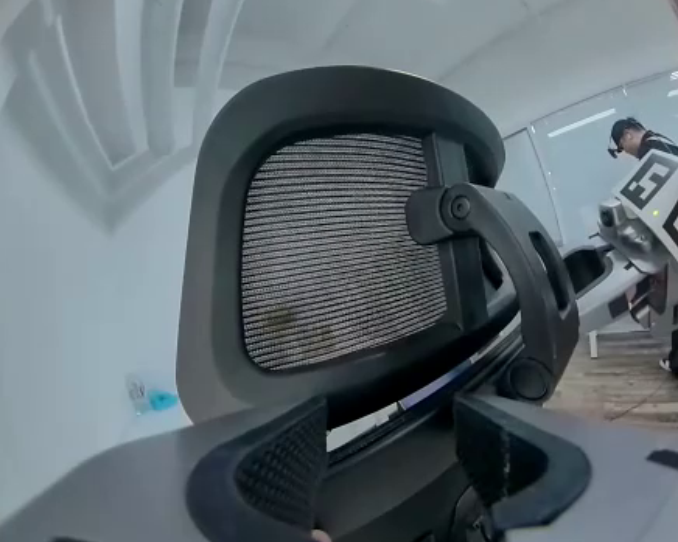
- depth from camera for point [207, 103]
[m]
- 0.96 m
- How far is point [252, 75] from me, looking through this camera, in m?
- 1.51 m
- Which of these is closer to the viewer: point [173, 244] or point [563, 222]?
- point [173, 244]
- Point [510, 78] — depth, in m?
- 1.69 m
